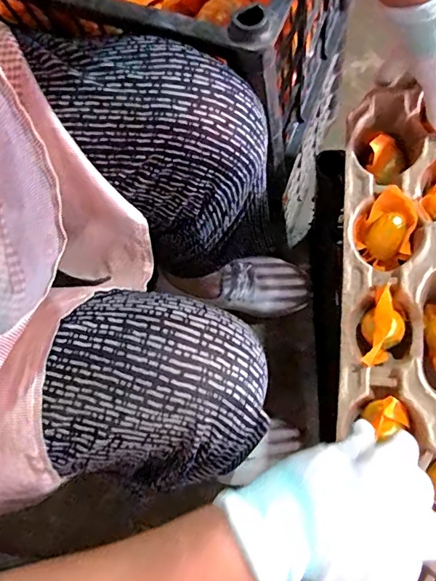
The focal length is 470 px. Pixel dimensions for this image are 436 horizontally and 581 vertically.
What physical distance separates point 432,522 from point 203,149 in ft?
0.961

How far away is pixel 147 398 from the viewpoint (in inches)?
10.82

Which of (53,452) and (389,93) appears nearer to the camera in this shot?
(53,452)

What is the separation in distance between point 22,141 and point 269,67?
0.589 ft

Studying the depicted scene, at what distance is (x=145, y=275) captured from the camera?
0.393 m

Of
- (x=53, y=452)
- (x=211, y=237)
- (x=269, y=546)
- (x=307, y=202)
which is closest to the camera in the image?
(x=269, y=546)

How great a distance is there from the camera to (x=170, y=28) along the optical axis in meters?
0.319

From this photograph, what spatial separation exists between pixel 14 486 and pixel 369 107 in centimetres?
42.8

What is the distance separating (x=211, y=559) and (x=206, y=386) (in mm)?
99

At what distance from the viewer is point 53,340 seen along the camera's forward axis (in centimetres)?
30.0

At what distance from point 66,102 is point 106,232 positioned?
0.095 m

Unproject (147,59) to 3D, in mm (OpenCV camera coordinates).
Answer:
(-45, -153, 313)

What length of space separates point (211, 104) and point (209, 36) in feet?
0.163

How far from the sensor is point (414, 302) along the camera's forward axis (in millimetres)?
405

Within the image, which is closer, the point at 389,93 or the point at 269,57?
the point at 269,57

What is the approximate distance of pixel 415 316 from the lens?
425 mm

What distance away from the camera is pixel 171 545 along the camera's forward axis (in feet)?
0.938

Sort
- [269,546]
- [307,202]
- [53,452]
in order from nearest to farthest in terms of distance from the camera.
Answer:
[269,546] < [53,452] < [307,202]

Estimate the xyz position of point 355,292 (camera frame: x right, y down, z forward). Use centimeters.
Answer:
(12.9, 0.1, 41.9)

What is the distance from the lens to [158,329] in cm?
28.6

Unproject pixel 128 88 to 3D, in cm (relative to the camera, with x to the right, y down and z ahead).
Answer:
(-5.6, -13.3, 31.3)

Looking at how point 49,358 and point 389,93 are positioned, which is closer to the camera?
point 49,358

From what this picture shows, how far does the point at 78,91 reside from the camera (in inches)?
12.78
